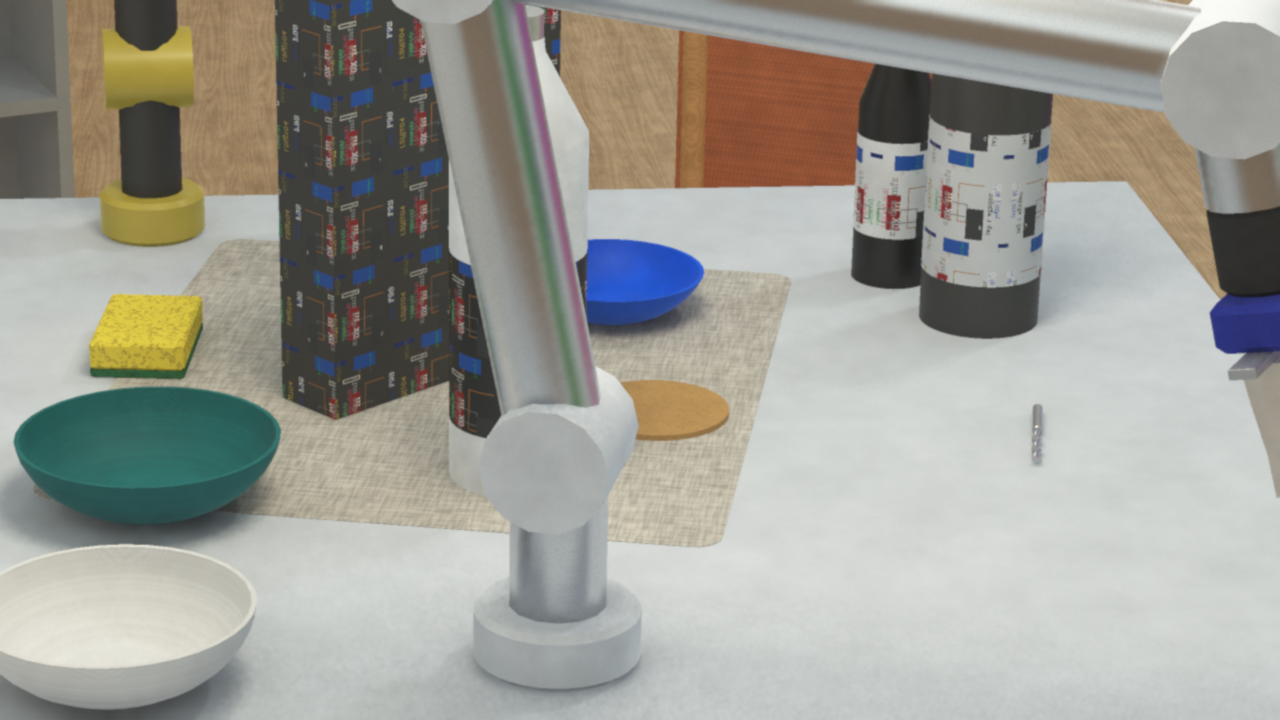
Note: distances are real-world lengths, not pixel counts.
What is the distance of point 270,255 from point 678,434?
47.0 centimetres

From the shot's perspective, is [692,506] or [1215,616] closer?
[1215,616]

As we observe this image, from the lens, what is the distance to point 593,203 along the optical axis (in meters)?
2.692

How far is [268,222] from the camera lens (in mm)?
2631

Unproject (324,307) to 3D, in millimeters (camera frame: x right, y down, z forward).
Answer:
(-211, -35, 2227)

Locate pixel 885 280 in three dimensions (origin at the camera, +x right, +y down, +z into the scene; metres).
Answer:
(0.186, -0.060, 2.515)

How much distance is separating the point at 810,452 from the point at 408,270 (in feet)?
0.988

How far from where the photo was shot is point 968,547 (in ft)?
6.824

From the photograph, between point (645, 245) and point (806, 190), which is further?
point (806, 190)

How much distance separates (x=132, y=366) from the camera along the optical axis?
90.95 inches

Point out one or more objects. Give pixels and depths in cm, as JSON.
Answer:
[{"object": "bottle", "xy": [891, 178], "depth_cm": 248.6}]

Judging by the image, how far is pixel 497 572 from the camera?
2031mm

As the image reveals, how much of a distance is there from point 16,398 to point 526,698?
566mm

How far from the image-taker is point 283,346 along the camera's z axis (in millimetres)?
2270

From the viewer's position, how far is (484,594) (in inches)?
75.59

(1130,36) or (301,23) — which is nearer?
(1130,36)

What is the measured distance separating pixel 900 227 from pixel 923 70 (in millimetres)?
749

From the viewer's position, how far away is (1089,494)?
85.10 inches
